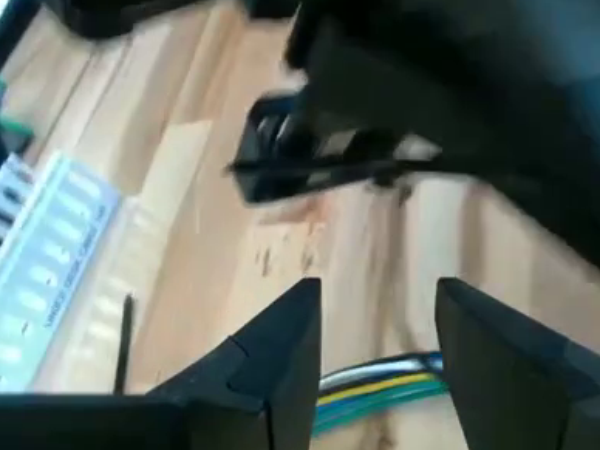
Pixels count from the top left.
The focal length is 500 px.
Prompt: From point <469, 109>, how far is point <64, 218> (millimetres)? Digits only.
Response: 256

Prompt: what is distance of point <316, 306> to the camera
In millimetres, please. Digits only.
Response: 92

Prompt: From the camera's point of view, is point <82, 320> or point <469, 109> farther away?
Response: point <82, 320>

Prompt: point <64, 218> or point <161, 143> nearer to camera
Response: point <64, 218>

Prompt: Is point <133, 88> less than 1000 mm away from where the picture was taken?
Response: Yes.

Prompt: Give an estimate of the distance between point <316, 306> and point <161, 143>. In millimetres, please. Digits only.
Response: 273

Prompt: Find the depth of point <54, 88>. In millimetres, please. Digits only.
Response: 452

